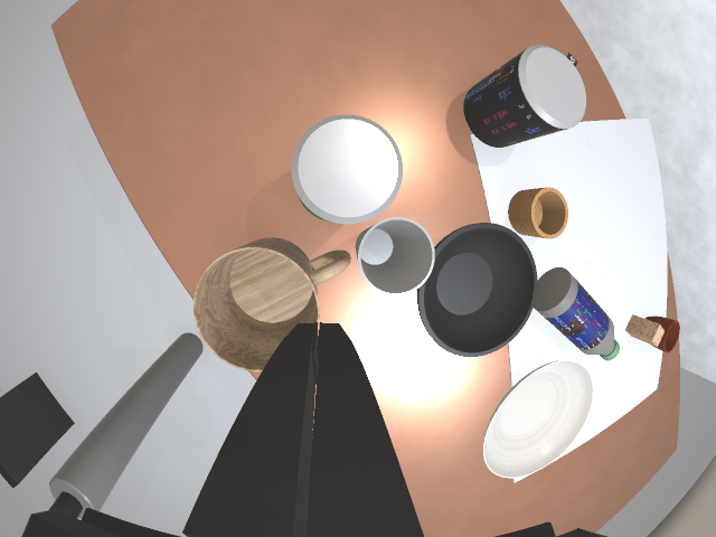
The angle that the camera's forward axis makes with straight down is 12°.
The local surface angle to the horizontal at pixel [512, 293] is 51°.
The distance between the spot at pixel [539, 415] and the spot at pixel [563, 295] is 19.1 centimetres.
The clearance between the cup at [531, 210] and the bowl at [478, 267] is 2.0 centimetres.
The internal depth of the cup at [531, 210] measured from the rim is 3.8 centimetres.
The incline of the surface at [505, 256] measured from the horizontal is 47°.
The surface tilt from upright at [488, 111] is 0°.
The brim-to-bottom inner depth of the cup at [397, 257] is 7.9 centimetres.
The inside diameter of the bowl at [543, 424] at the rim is 16.8 centimetres.
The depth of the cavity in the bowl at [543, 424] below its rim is 3.8 centimetres.
